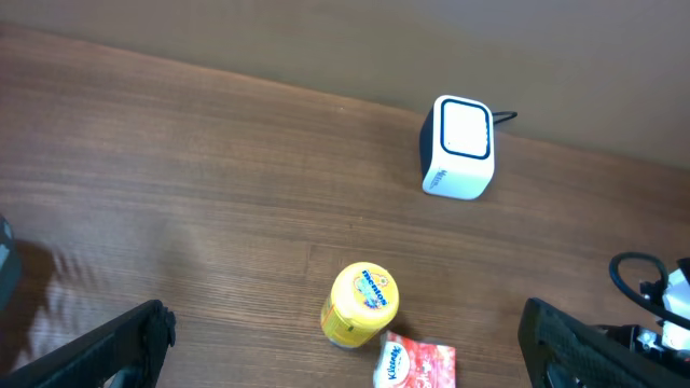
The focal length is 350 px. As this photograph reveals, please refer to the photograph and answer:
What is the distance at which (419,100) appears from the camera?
23.39 inches

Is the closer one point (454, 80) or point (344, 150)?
point (344, 150)

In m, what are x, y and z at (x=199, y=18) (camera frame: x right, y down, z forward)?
(-0.211, -0.256, 0.504)

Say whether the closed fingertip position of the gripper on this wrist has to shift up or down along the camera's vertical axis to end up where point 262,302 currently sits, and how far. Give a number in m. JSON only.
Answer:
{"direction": "down", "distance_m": 0.077}

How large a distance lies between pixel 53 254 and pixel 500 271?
0.499m

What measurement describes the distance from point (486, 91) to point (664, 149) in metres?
0.377

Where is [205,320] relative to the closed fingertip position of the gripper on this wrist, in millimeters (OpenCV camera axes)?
(-135, 88, 243)

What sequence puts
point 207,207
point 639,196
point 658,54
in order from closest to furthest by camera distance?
1. point 207,207
2. point 658,54
3. point 639,196

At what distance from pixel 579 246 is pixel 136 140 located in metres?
0.622

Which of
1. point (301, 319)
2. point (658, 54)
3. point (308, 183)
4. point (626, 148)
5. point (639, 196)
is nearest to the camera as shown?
point (301, 319)

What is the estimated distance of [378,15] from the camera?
486mm

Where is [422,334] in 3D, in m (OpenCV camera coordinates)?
(0.082, 0.150, 0.374)

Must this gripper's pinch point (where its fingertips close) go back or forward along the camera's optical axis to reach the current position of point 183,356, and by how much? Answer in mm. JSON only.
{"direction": "forward", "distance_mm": 221}

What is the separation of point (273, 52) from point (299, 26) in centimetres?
6.1

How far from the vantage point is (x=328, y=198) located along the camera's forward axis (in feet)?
1.486

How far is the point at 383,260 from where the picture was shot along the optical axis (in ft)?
1.369

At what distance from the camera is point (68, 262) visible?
0.342 m

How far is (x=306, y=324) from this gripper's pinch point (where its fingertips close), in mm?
281

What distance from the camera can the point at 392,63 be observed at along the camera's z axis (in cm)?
54.3

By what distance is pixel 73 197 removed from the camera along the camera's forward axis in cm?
38.2

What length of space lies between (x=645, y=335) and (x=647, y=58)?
0.419 meters

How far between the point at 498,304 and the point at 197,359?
0.333 m

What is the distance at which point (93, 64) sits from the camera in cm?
50.8

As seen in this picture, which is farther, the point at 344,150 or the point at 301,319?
the point at 344,150

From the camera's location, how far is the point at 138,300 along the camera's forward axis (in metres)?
0.335

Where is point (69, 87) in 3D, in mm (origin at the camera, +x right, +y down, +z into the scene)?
(-377, -146, 472)

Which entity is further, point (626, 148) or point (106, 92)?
point (626, 148)
